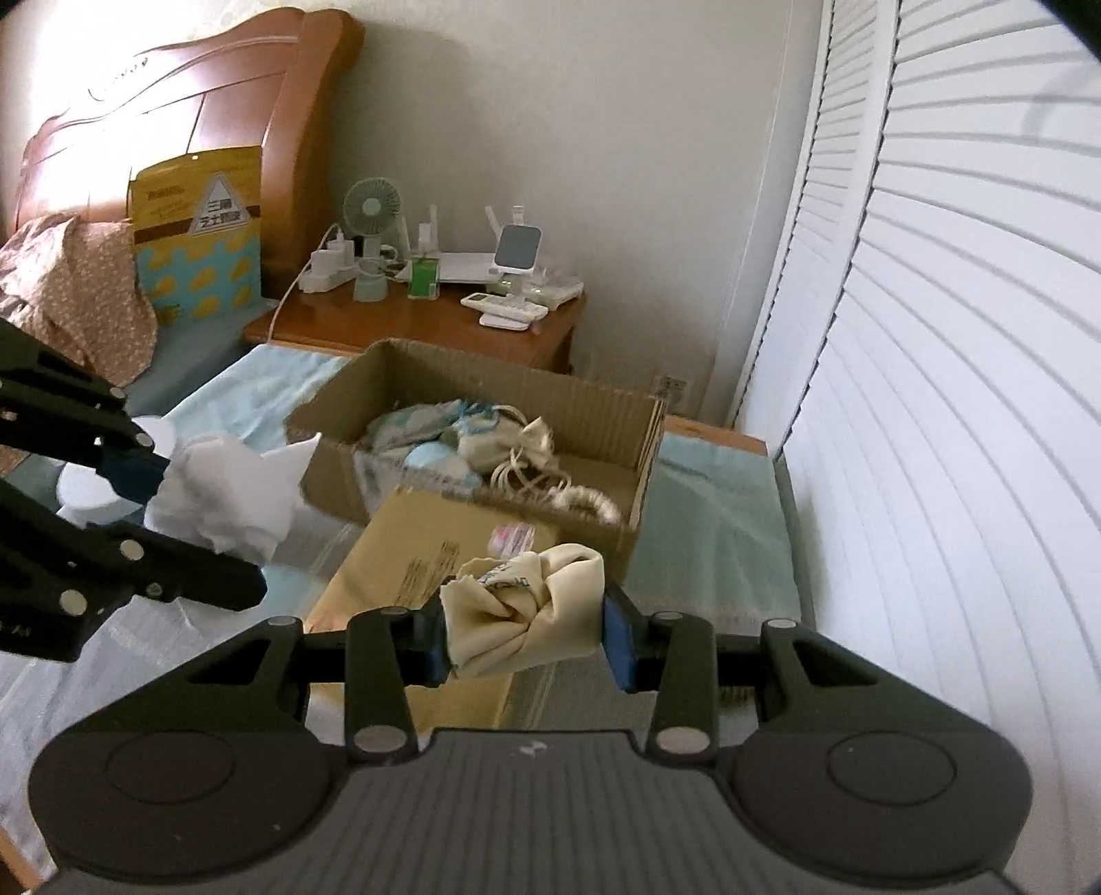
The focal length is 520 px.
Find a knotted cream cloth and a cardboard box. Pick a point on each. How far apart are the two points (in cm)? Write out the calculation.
Knotted cream cloth: at (529, 610), depth ≈ 12.7 cm
Cardboard box: at (605, 430), depth ≈ 37.4 cm
Gap in the image plane ≈ 8.5 cm
Depth gap = 37.4 - 12.7 = 24.7 cm
Straight-line distance = √(gap in the image plane² + depth gap²) = √(8.5² + 24.7²) = 26.1 cm
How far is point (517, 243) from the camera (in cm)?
71.8
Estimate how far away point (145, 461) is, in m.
0.13
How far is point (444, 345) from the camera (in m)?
0.68
